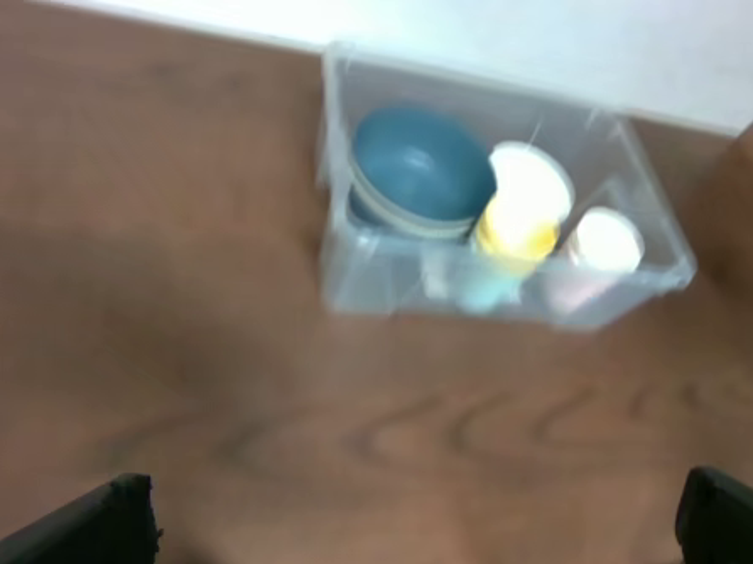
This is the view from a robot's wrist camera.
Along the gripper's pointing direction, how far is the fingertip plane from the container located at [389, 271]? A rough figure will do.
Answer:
38 centimetres
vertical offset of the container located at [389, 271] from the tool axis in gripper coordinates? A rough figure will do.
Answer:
Down: 12 centimetres
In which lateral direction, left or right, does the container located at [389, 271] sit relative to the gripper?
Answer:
Left
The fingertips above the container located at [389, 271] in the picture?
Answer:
No
